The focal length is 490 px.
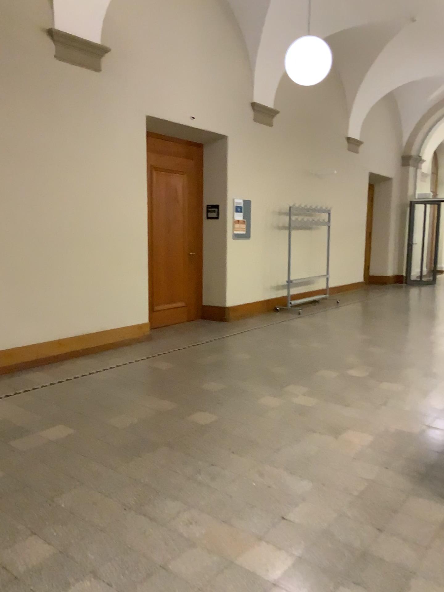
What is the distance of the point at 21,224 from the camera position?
185 inches

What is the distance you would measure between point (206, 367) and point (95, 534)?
2.63 metres

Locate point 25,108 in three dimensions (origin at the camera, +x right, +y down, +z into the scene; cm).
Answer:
(-185, -171, 463)

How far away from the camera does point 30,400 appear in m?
3.81

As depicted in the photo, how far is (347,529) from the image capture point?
2201mm

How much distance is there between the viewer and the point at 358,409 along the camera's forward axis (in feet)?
12.0

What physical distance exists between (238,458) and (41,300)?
9.48 ft

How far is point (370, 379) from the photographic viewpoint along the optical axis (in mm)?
4348

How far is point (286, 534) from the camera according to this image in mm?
2172

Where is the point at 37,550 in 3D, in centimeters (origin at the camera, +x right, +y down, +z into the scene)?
(-76, 108, 204)

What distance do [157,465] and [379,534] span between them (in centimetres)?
123

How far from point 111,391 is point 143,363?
860 millimetres

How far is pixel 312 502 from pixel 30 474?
1.51m

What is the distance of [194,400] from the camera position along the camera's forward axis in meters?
3.84

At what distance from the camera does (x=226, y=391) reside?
13.3ft

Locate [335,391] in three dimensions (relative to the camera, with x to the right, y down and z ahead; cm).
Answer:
(94, 84, 406)

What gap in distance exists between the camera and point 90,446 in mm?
3006

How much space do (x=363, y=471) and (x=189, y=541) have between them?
3.65 ft
